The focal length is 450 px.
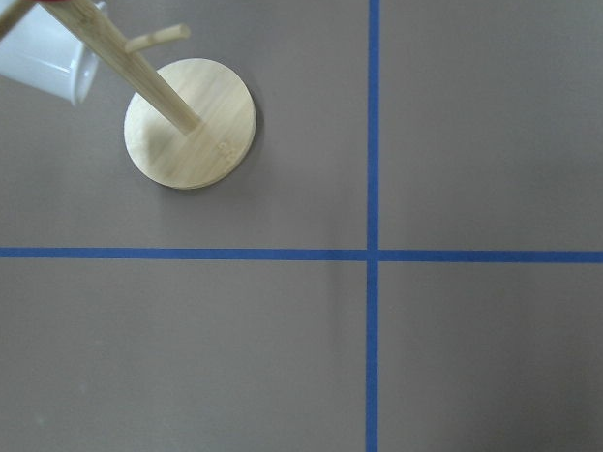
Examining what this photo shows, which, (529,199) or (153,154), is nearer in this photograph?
(529,199)

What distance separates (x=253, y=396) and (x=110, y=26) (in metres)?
0.297

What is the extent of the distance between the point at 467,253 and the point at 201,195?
0.240 meters

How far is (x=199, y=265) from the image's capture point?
408mm

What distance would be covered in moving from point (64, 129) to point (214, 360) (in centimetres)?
27.2

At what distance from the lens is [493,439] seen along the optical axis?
0.354 metres

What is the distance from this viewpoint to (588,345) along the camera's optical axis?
0.355 metres

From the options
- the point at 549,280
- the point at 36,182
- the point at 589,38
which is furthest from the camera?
the point at 36,182

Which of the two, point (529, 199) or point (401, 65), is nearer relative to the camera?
point (529, 199)

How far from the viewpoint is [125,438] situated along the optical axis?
1.292 feet

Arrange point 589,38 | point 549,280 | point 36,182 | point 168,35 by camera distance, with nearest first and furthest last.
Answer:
point 168,35 → point 549,280 → point 589,38 → point 36,182

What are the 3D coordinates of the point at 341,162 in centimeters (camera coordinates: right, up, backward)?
(3.6, 5.7, -40.3)

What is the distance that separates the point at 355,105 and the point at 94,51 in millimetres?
221

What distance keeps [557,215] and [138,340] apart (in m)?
0.378

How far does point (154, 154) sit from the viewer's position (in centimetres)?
41.7

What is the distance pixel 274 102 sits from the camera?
0.421 meters

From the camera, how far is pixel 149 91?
0.335 m

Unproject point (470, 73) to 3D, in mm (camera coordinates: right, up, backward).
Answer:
(150, 136, -399)

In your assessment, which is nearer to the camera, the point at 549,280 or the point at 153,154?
the point at 549,280

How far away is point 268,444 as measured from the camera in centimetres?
37.7

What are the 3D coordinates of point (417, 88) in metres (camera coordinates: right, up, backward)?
(0.104, 0.123, -0.404)

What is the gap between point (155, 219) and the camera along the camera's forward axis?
420 millimetres

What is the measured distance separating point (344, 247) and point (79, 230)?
25.1 centimetres
